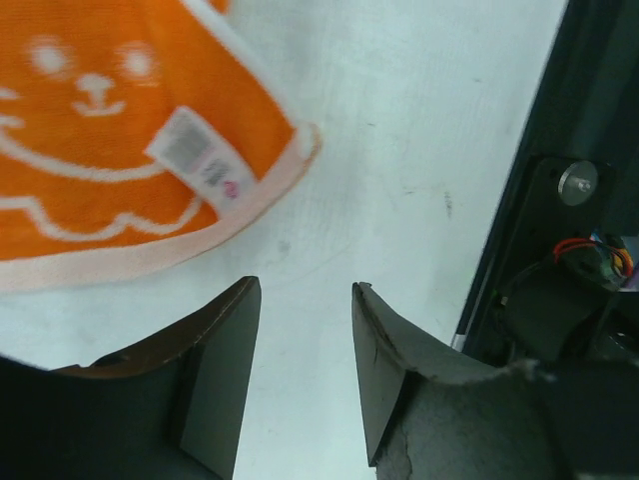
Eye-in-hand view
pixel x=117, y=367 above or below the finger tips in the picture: below
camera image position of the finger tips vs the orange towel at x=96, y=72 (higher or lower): lower
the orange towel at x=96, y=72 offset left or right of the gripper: 3.6 inches to the left
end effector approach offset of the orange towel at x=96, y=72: 3.2 inches
